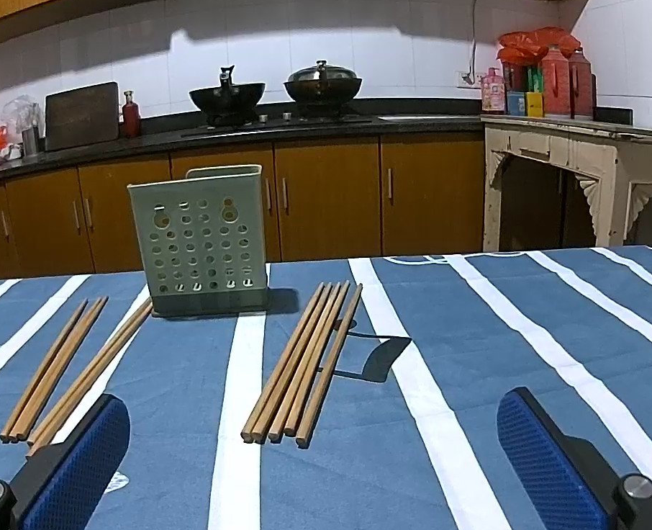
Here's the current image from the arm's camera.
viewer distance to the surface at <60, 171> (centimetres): 148.5
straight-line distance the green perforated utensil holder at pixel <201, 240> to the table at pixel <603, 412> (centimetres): 39.1
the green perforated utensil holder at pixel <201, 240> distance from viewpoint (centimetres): 43.4
